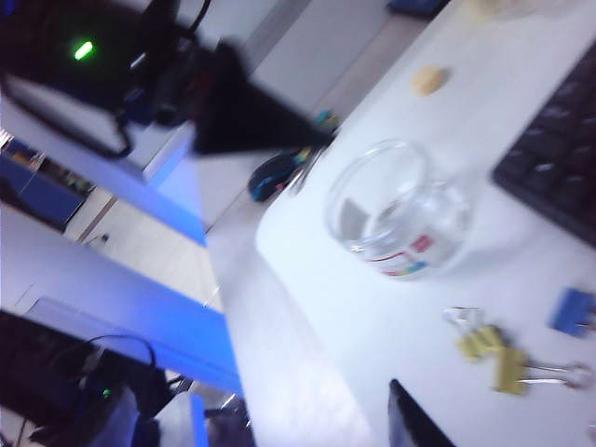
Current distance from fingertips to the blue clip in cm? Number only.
22.3
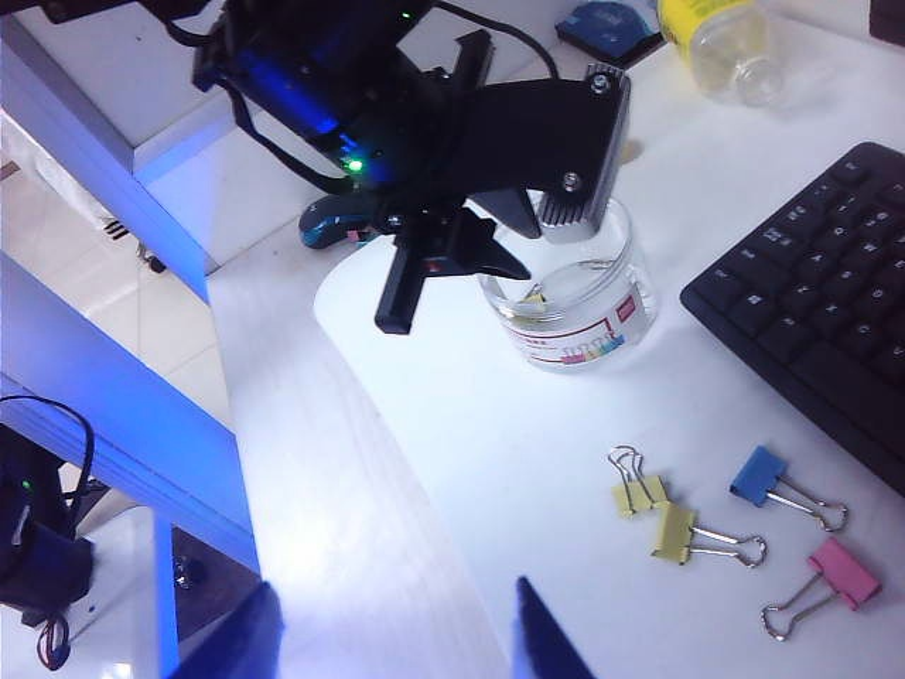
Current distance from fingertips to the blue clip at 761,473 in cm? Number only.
27.0
